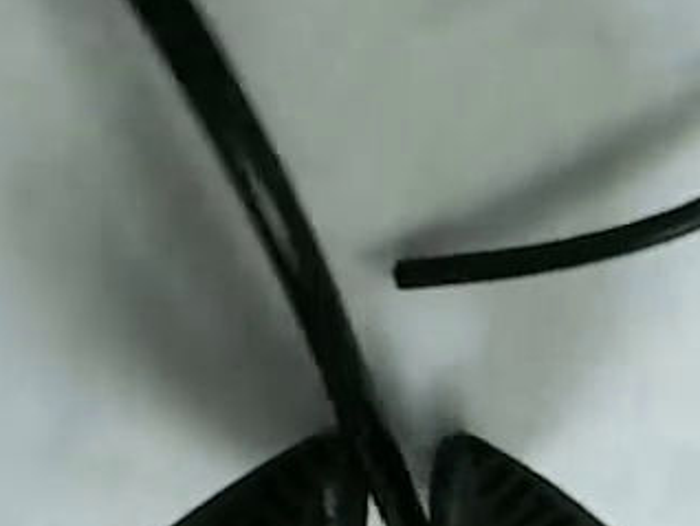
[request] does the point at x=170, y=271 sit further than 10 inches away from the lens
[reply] No
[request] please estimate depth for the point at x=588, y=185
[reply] It's roughly 4.3 inches from the lens.
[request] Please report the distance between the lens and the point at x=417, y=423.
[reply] It's roughly 4.8 inches from the lens.
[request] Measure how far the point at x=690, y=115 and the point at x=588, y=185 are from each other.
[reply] They're about 0.5 inches apart.
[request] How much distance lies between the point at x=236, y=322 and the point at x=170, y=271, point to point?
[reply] roughly 0.4 inches
